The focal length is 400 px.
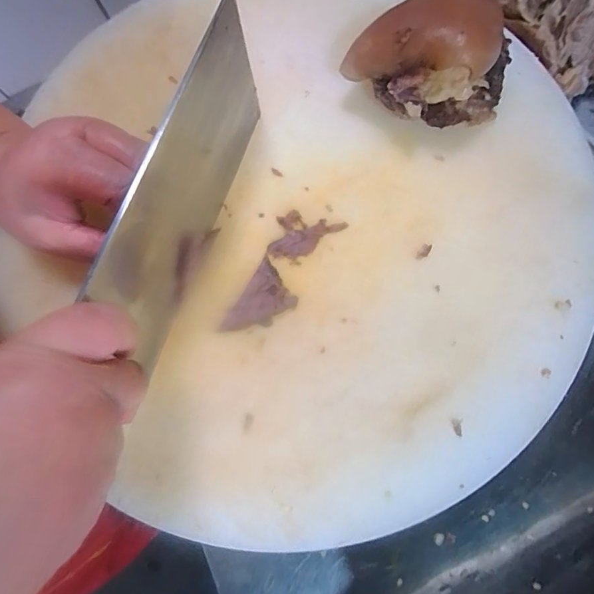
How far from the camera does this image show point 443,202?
0.236 m

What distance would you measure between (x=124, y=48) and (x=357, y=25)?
16.2 centimetres

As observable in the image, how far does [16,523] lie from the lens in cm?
11.2

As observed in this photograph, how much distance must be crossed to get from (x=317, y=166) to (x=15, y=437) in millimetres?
204

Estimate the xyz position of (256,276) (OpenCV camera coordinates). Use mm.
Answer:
(-23, -12, 235)

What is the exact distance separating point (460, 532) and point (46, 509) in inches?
9.89

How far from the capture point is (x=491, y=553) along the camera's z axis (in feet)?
0.850

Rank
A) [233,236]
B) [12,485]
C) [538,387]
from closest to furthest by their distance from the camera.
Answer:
[12,485], [538,387], [233,236]

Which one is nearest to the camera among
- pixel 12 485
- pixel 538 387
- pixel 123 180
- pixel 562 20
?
pixel 12 485

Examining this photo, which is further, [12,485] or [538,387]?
[538,387]

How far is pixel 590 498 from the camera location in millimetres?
261

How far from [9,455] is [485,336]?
0.211 metres

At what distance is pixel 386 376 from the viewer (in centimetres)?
21.6

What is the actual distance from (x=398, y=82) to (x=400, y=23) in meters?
0.029

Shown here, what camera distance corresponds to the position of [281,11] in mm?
281

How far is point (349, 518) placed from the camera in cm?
20.3

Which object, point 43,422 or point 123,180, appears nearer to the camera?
point 43,422

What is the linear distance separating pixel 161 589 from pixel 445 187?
4.525ft

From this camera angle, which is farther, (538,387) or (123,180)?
(538,387)

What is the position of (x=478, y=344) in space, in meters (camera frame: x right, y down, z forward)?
(0.099, 0.026, 0.215)

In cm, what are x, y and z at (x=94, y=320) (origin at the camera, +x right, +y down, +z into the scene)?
(-7.0, 0.8, 14.2)

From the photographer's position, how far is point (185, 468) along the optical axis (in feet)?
0.708

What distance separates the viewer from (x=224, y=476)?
8.39 inches
